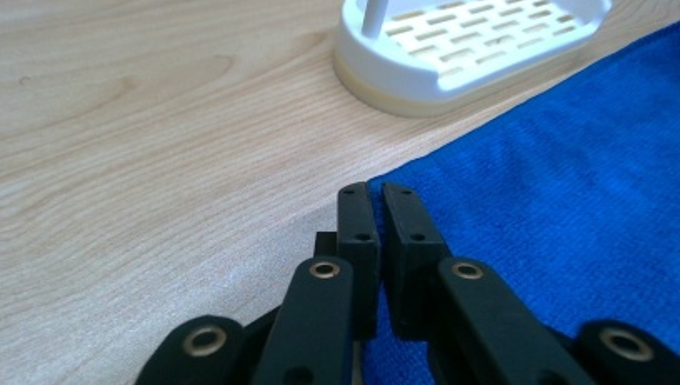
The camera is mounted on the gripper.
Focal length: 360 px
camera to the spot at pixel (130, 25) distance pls Roughly 0.166m.
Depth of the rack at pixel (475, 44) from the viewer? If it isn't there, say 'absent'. I'd say 0.180m.
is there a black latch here no
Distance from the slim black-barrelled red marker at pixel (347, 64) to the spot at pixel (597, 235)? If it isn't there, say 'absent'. absent
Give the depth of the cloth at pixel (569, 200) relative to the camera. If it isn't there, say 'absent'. Estimated at 0.133m.
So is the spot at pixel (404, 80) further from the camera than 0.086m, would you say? yes
